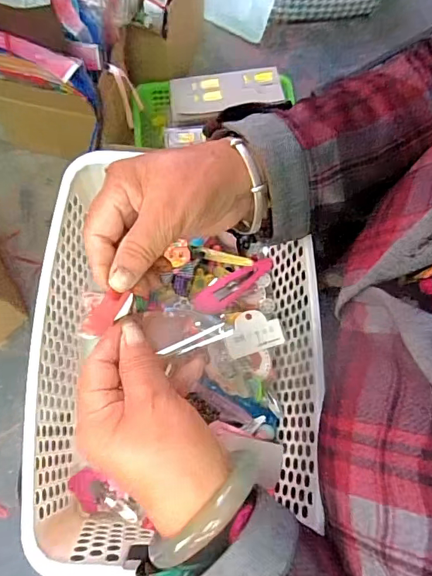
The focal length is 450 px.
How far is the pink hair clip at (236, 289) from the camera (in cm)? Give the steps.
Endpoints: (200, 312), (269, 258)
Physical size ≈ 8.0 cm
Size in pixels = √((269 - 200)² + (312 - 258)²) = 88 px
Depth = focal length · physical size / size in pixels = 450 · 8.0 / 88 = 40.9 cm
